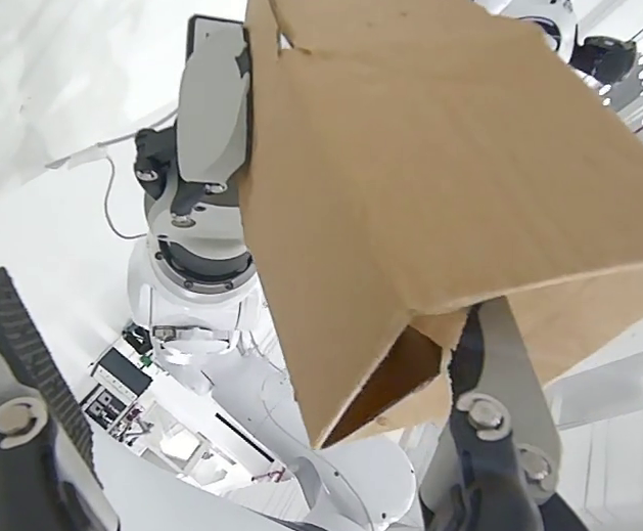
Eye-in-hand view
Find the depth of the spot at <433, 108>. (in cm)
13.1
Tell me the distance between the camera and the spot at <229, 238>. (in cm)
26.3
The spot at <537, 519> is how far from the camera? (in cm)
7.7
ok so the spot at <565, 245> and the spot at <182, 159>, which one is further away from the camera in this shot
spot at <182, 159>
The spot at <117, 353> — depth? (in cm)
623.3
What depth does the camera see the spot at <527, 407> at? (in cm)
9.7
